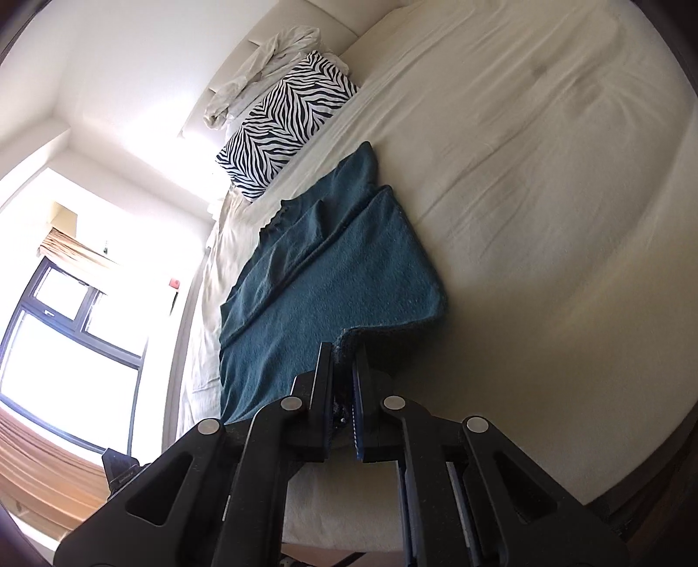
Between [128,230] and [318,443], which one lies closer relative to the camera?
[318,443]

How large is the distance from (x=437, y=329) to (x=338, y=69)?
0.968m

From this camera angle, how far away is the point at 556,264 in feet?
0.506

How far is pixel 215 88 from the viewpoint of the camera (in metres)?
1.353

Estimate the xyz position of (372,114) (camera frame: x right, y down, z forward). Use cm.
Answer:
(6.4, -34.5, 48.2)

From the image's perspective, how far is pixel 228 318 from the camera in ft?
2.017

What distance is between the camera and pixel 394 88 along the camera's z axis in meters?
0.458

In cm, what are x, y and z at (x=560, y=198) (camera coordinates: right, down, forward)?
(18.2, -6.9, 16.3)

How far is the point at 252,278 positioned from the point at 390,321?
0.398 m

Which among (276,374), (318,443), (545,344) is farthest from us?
(276,374)

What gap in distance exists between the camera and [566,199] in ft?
0.518

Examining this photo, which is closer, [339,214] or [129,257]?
[339,214]

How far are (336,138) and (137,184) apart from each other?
238.8 cm

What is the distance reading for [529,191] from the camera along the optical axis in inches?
7.41

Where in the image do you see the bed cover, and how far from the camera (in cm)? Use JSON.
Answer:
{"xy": [545, 175], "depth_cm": 17.8}

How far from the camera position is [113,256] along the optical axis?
6.780 feet

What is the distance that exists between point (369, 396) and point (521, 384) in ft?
0.447

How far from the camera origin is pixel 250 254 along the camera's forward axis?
711mm

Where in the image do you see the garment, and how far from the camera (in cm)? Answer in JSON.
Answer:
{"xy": [332, 279], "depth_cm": 36.5}

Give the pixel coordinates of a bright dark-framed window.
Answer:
(66, 340)
